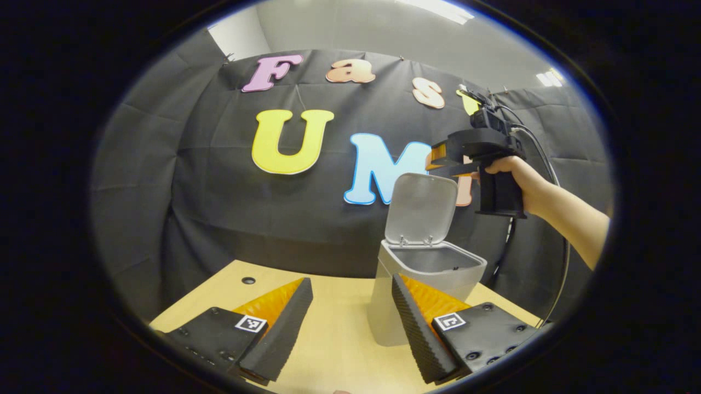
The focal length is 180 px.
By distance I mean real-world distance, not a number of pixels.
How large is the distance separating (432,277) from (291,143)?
72.8 centimetres

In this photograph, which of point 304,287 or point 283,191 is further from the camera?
point 283,191

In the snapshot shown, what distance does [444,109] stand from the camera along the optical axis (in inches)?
28.93

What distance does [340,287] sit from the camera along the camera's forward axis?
661 mm

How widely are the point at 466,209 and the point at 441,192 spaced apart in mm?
463

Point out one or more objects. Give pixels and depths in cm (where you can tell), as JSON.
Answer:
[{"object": "grey garbage bin", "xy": [384, 312], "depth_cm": 34.3}, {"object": "light wooden table", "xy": [328, 339]}, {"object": "upright lid", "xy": [420, 207], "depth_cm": 46.1}]

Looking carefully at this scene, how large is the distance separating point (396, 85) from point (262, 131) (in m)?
0.722

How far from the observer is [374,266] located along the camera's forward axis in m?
0.758

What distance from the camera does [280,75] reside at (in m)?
0.652

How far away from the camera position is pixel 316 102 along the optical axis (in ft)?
2.247

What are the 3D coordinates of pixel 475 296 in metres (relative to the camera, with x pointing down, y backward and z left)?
(0.488, -0.525, -0.578)

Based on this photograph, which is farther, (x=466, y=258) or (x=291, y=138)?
(x=291, y=138)

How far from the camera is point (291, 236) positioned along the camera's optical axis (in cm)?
71.6

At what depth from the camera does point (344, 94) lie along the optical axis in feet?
2.267

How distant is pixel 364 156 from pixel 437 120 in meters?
0.482

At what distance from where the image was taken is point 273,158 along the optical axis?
67.5cm

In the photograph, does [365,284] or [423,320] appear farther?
[365,284]

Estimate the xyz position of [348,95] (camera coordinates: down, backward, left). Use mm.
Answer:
(-577, -692, 1)
